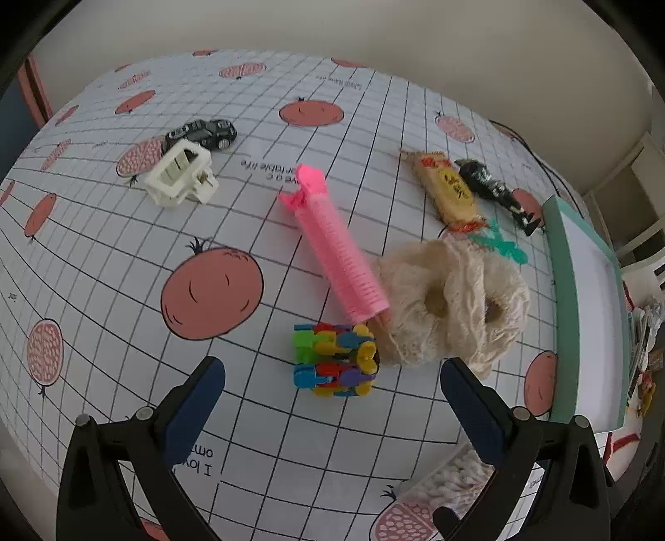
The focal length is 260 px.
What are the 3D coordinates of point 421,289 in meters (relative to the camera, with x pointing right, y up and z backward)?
(0.055, -0.002, -0.150)

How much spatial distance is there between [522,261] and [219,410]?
257 mm

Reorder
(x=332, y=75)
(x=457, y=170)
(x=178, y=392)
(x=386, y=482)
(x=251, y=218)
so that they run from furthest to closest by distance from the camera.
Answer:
(x=332, y=75) > (x=457, y=170) > (x=251, y=218) > (x=386, y=482) > (x=178, y=392)

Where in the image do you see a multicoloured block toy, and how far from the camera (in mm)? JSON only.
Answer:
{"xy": [335, 360], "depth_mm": 121}

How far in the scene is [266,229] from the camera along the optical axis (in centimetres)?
17.4

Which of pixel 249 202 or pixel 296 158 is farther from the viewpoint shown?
pixel 296 158

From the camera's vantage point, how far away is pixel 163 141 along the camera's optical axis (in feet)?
0.537

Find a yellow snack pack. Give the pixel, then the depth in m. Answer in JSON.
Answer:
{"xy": [447, 189], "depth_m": 0.185}

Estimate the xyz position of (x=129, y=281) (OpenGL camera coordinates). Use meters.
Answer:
(-0.146, 0.004, -0.144)

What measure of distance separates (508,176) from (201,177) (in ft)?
1.172

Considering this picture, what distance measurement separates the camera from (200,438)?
0.392ft

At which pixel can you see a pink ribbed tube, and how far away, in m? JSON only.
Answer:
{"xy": [337, 252], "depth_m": 0.146}

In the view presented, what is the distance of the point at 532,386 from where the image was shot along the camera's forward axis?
0.164 m

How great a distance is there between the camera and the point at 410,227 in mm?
195

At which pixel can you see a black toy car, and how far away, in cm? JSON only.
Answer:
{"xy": [204, 131], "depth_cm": 17.2}

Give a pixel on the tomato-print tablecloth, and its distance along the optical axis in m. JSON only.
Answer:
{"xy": [125, 233], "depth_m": 0.155}

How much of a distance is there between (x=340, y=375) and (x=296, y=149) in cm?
19.4

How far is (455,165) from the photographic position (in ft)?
0.789

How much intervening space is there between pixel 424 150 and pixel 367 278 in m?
0.194

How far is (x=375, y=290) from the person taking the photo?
0.139 m

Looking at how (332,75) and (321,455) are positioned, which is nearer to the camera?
(321,455)

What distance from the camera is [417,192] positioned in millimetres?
212

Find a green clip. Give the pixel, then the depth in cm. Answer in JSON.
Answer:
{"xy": [501, 246], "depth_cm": 19.0}
